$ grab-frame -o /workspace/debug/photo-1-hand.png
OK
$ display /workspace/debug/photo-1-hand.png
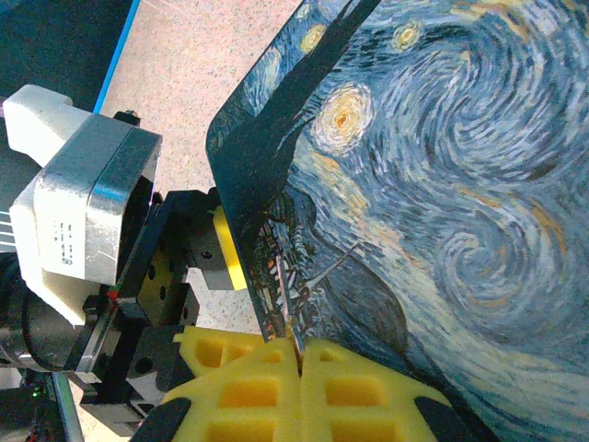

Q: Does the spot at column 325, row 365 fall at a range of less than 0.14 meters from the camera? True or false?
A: true
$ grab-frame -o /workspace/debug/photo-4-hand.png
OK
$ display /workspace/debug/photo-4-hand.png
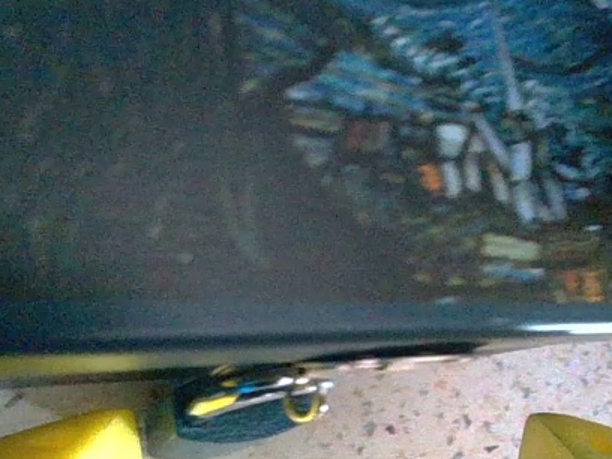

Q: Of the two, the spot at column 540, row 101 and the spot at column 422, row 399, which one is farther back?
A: spot at column 422, row 399
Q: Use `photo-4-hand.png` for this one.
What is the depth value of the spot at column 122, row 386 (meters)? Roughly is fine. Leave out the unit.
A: 0.11
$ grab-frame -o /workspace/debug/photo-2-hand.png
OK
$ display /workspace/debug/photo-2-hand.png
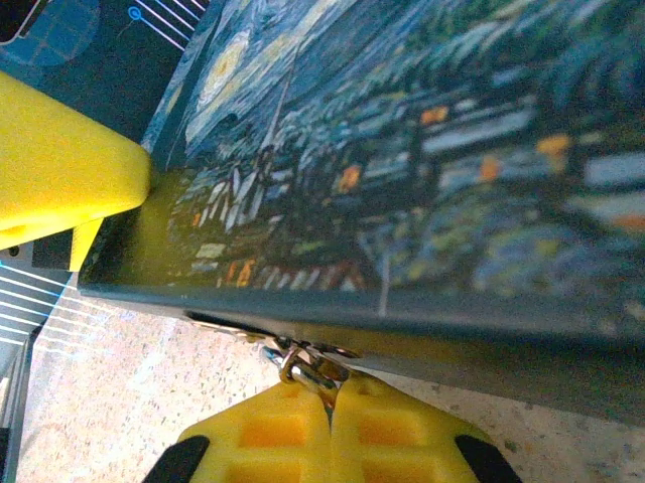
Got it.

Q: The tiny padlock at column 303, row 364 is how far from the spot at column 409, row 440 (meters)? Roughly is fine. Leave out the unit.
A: 0.03
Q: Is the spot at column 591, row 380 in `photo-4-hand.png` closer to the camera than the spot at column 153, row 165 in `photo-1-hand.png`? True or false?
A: false
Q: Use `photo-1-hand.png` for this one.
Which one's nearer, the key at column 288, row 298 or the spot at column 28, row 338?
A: key at column 288, row 298
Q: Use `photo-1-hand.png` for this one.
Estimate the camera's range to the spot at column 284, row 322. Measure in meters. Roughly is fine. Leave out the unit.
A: 0.11
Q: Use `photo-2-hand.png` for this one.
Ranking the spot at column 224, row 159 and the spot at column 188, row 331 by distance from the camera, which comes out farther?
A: spot at column 188, row 331
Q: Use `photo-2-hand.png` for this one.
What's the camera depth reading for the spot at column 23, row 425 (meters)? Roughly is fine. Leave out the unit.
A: 0.41
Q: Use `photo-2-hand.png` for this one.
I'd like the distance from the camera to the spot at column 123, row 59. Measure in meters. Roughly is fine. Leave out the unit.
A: 0.59
